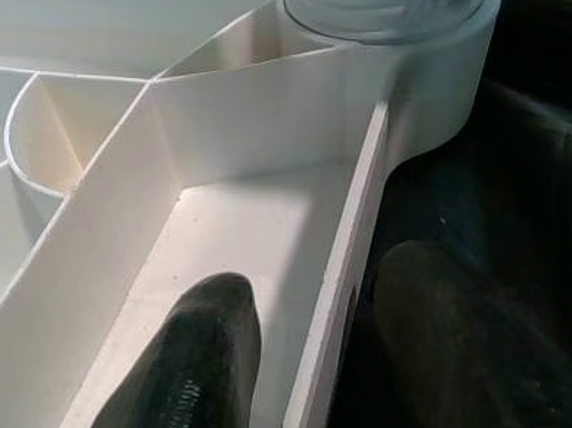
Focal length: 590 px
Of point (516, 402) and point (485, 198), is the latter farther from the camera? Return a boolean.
True

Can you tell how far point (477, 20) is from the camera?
Roughly 13.5 centimeters.

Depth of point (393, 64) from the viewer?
Roughly 13.4 centimeters.

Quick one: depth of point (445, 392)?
Roughly 7.4 centimeters.

